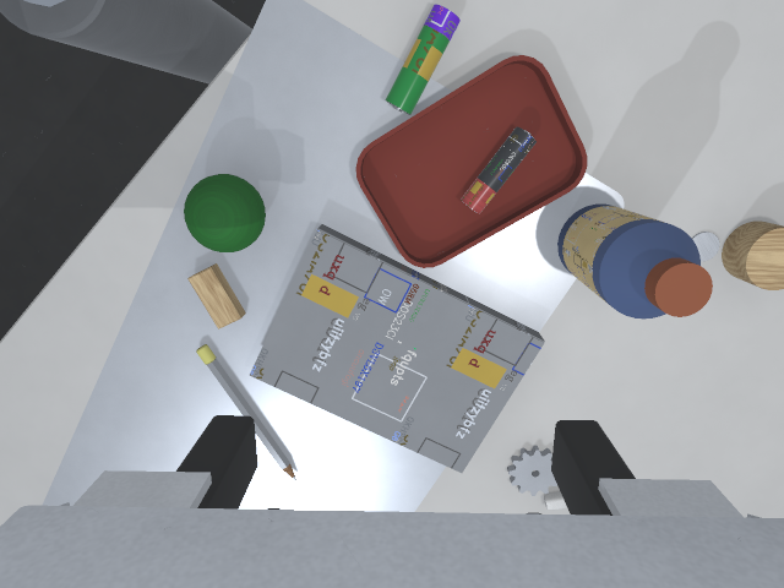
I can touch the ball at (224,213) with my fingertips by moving 12.2 cm to the left, 2.0 cm up and 24.7 cm forward.
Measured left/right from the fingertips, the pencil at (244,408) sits 13.6 cm to the left.
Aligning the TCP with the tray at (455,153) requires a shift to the right.
